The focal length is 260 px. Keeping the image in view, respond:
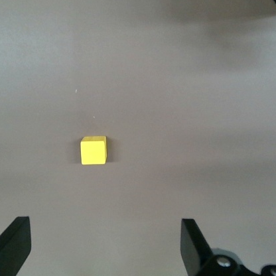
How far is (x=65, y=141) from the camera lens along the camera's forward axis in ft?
1.868

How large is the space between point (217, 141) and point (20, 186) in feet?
1.522

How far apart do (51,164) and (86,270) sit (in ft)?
0.963

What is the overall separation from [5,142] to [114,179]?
0.860 feet

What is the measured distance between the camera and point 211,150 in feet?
1.931

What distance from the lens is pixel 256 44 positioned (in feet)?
1.770

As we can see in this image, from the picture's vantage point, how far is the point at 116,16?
1.686 ft

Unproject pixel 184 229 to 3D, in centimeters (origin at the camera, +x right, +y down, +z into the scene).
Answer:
(2.6, 5.2, 14.7)

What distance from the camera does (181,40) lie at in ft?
1.741

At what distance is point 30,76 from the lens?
53.3 cm

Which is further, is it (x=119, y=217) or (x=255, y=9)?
(x=119, y=217)

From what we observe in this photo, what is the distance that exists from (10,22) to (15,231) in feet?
1.683

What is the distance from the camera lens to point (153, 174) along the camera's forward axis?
0.596 meters

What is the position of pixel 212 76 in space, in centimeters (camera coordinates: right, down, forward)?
(15.8, -13.1, 55.1)

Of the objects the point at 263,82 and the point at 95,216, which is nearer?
the point at 263,82

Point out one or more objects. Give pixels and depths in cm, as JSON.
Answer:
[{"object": "yellow block", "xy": [93, 150], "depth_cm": 52.3}]

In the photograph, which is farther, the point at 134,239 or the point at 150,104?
the point at 134,239

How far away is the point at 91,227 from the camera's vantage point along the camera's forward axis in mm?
621
